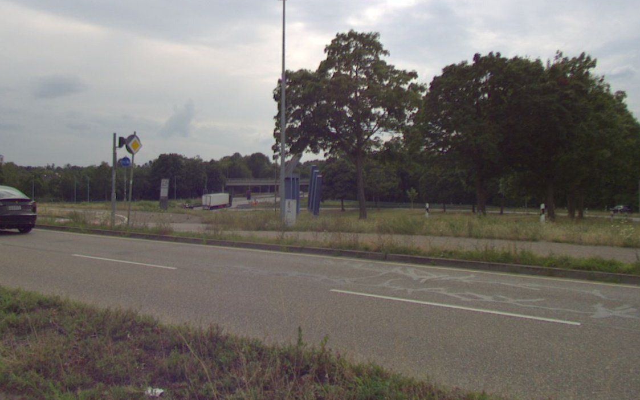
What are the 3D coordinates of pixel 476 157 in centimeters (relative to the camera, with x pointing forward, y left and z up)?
(3974, -1015, 279)

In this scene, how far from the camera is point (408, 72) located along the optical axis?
105 feet

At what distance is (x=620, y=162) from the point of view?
5438 centimetres

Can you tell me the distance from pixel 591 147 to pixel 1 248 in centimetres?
4507

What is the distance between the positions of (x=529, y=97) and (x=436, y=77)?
6.74m

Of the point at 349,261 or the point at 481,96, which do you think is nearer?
the point at 349,261

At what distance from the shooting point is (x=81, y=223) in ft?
59.6

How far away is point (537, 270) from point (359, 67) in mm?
22936

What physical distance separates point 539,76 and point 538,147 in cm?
578

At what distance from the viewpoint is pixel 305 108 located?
100 feet

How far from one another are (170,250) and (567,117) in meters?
30.2

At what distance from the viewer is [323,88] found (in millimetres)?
30882

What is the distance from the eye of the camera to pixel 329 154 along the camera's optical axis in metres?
38.7

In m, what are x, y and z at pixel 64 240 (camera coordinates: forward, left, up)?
(14.60, 6.88, -1.09)

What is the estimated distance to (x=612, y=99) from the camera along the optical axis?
1874 inches

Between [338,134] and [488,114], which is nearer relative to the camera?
[338,134]

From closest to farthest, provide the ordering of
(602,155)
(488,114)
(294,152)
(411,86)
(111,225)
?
1. (111,225)
2. (411,86)
3. (294,152)
4. (488,114)
5. (602,155)

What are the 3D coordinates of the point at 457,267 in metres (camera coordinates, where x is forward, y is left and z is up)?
(11.52, -2.56, -1.23)

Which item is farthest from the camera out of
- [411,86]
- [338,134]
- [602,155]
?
[602,155]

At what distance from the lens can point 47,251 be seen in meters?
11.9

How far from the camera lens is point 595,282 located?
33.1 ft

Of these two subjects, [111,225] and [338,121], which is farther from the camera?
[338,121]

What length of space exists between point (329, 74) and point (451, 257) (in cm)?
2655
